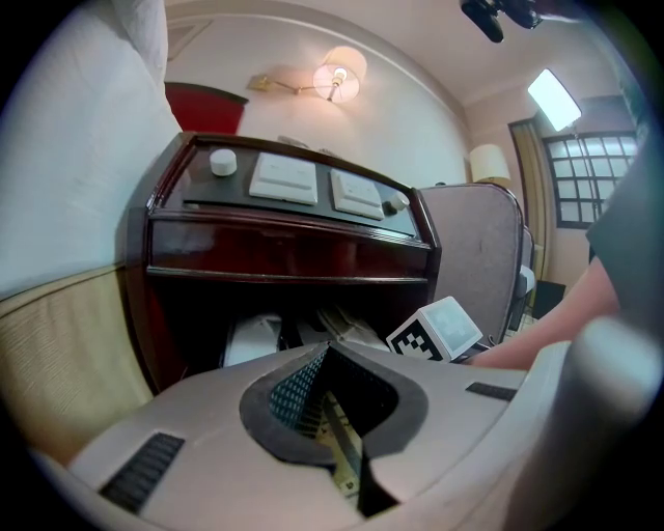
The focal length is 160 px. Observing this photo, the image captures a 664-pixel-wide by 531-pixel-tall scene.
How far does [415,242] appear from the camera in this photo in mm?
267

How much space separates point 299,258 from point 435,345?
0.594 feet

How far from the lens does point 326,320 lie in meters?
0.392

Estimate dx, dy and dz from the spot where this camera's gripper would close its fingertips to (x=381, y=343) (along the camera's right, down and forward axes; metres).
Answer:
(0.105, 0.120, 0.191)

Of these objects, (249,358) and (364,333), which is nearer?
(249,358)

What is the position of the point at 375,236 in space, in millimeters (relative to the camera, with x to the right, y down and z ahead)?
(70, -38, 226)

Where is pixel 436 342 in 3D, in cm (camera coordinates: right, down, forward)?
(11.1, 8.3, 13.2)

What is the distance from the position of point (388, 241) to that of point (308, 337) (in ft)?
0.955

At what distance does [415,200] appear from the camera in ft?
1.029

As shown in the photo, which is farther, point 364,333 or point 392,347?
point 364,333

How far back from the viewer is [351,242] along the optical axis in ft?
0.701

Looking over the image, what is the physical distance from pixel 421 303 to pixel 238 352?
0.349 metres

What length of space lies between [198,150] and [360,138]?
0.891 meters

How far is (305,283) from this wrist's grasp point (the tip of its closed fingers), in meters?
0.095

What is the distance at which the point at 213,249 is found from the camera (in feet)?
0.498

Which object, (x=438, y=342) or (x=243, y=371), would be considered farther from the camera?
(x=438, y=342)

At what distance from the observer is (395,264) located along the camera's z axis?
250 mm

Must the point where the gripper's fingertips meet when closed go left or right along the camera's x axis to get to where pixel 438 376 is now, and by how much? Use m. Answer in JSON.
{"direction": "right", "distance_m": 0.040}

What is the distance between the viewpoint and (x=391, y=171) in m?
0.860

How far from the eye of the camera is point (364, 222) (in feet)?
0.754

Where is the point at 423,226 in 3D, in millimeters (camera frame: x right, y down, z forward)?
(199, -74, 293)

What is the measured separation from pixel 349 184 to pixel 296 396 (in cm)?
25.7

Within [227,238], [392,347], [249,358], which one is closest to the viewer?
[227,238]

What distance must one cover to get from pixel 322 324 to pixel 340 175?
0.380 m

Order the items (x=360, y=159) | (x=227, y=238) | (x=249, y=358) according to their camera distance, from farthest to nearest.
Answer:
(x=360, y=159) → (x=249, y=358) → (x=227, y=238)

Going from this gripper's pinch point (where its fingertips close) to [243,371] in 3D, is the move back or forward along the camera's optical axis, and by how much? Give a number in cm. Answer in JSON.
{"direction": "back", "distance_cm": 4.9}

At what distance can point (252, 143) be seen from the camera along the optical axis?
19.9 centimetres
